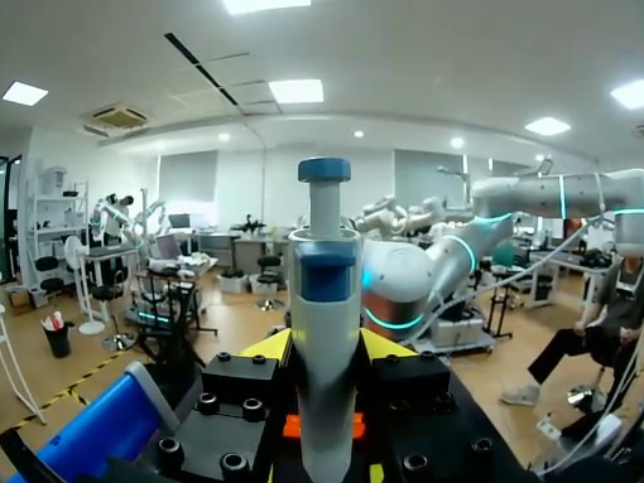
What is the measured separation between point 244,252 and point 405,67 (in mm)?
3344

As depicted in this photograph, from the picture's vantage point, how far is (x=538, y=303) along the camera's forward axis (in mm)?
2799

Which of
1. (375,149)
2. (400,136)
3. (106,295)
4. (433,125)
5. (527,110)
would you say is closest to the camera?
(106,295)

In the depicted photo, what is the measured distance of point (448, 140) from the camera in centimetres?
416.9

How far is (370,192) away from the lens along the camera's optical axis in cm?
523.6

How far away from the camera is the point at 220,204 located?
541.1 centimetres

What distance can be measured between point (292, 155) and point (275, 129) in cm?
121.9

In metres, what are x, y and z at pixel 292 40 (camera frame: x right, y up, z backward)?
(-0.251, 1.665, -1.764)

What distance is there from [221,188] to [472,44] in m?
5.180

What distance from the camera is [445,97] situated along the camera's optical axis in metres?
2.699

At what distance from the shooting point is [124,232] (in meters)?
2.137

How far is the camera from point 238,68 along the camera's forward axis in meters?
2.172

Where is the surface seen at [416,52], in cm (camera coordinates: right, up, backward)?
(83.1, 166.1, -182.3)

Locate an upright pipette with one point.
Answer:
[325, 332]

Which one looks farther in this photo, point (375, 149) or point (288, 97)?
point (375, 149)

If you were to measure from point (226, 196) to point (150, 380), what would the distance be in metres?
5.598

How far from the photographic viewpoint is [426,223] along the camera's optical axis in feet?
5.412

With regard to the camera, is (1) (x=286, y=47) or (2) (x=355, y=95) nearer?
(1) (x=286, y=47)
